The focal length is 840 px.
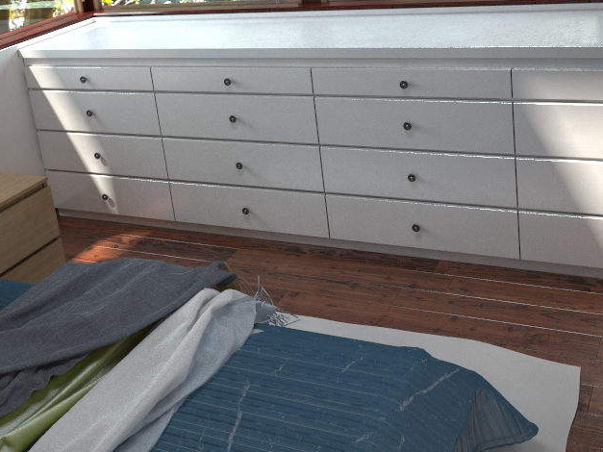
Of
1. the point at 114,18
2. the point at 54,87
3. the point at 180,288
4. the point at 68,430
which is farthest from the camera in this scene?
the point at 114,18

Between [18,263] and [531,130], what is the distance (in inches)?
77.6

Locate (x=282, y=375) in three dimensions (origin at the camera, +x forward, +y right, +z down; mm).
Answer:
(2317, -53, 387)

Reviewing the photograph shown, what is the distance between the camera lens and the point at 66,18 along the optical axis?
4316 millimetres

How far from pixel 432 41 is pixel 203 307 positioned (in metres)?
1.33

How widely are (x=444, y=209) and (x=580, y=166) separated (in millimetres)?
539

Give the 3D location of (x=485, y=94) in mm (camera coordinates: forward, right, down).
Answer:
(3015, 662, -472)

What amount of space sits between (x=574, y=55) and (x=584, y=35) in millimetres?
164

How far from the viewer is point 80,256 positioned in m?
3.82

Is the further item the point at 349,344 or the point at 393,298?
the point at 393,298

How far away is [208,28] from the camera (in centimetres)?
384

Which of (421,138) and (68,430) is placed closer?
(68,430)

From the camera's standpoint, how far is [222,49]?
3.40 m

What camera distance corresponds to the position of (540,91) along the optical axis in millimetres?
2926

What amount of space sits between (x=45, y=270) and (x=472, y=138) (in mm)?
1733

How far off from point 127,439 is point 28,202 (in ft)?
4.57

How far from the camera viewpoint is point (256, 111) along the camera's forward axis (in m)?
3.46

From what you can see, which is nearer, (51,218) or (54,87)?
(51,218)

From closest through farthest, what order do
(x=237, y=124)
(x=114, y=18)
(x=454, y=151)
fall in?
(x=454, y=151) → (x=237, y=124) → (x=114, y=18)

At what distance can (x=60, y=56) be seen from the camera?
3.79 m

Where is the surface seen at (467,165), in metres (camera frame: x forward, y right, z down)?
(3.17, 0.62, -0.23)

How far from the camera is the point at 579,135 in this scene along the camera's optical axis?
294 centimetres

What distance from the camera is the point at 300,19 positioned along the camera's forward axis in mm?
3775
